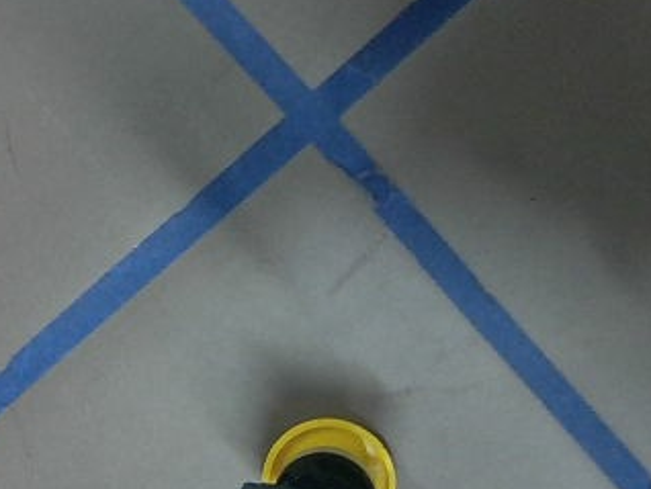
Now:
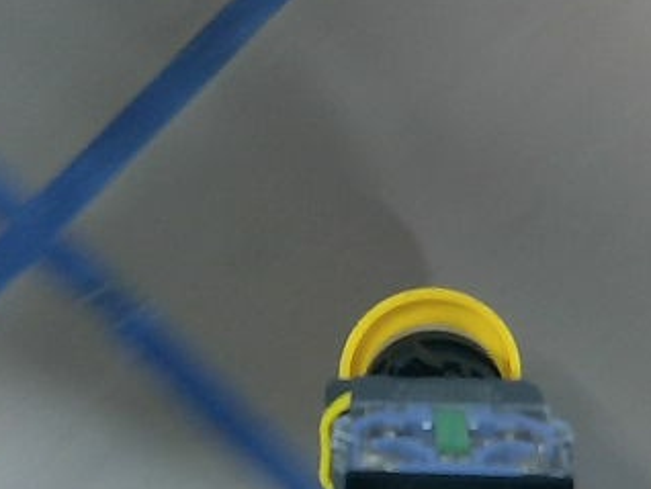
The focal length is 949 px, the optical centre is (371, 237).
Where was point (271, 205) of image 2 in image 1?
[515, 107]
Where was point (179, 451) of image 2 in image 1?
[419, 318]
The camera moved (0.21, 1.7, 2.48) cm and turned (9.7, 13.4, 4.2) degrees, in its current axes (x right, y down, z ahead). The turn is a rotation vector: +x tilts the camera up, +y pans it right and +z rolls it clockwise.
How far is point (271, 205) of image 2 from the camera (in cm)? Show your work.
Same point in image 1: (515, 107)
Lens distortion: small
Without the rotation = (515, 107) rotated by (-9.7, -13.4, -4.2) degrees = (287, 268)
Shift in y = 268 − 205 = 63 px
Pixels from centre = 268 − 237 = 31 px
Depth = (focal length × move down − pixels from centre × move ahead) ÷ shift = (949 × 1.7 − 31 × 2.48) ÷ 63 = (1613.3 − 76.88) ÷ 63 = 1536.42 ÷ 63 = 24.4 cm
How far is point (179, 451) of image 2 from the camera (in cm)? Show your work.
Same point in image 1: (419, 318)
Lens distortion: small
Without the rotation = (419, 318) rotated by (-9.7, -13.4, -4.2) degrees = (205, 491)
Shift in y = 491 − 451 = 40 px
Pixels from centre = 491 − 237 = 254 px
Depth = (focal length × move down − pixels from centre × move ahead) ÷ shift = (949 × 1.7 − 254 × 2.48) ÷ 40 = (1613.3 − 629.92) ÷ 40 = 983.38 ÷ 40 = 24.6 cm
